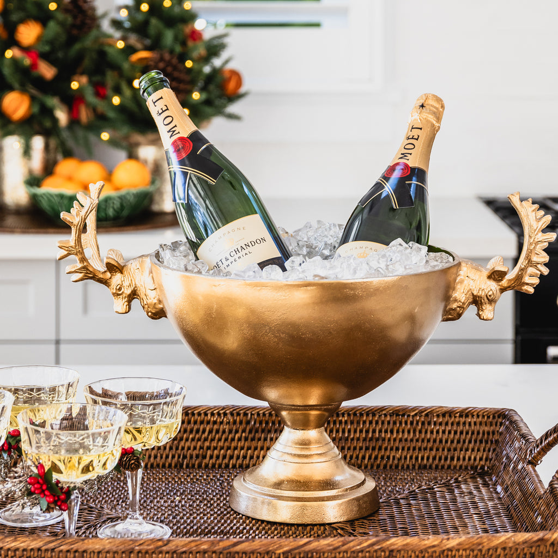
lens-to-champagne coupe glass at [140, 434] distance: 128 centimeters
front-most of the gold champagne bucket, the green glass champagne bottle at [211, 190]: the gold champagne bucket
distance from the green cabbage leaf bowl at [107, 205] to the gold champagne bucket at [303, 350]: 151 centimeters
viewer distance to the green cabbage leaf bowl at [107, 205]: 265 centimeters
